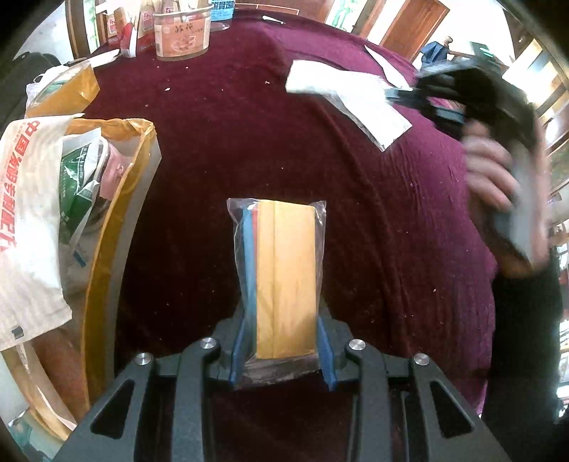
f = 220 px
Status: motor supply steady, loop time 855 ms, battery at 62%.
Pick the nearer of the spot at pixel (251, 64) and the point seen at (117, 227). Reply in plain English.
Answer: Going with the point seen at (117, 227).
Give the depth of the point seen at (348, 92) relative to the camera. Round it. Reply in plain English.
Answer: 0.22 m from the camera.
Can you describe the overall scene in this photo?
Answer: A table covered with a dark maroon cloth is seen from above, with a box of packaged items on the left and a clear-wrapped item near the middle. Black gripper fingers reach in from the bottom edge. On the right, a hand holds a blurry dark device, and some white pieces lie on the cloth near the top.
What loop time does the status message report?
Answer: The reported loop time is 855 ms.
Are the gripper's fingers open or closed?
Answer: The gripper's fingers are apart, on either side of the lower end of the wrapped item.
Could you estimate how far the maroon tablecloth seen at (220, 142) is from the camera? Round it. Reply in plain English.
Answer: Maybe 0.16 m.
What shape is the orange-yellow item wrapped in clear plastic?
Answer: It is a rectangle, taller than it is wide in the photo.
